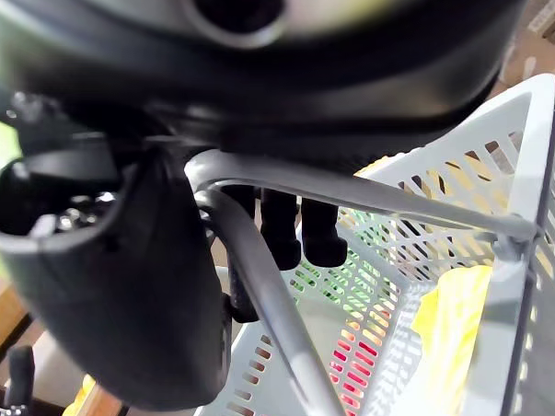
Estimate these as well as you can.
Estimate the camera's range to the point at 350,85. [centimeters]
around 4.5 cm
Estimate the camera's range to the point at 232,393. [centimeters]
around 29.5 cm
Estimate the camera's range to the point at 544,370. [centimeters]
around 14.0 cm
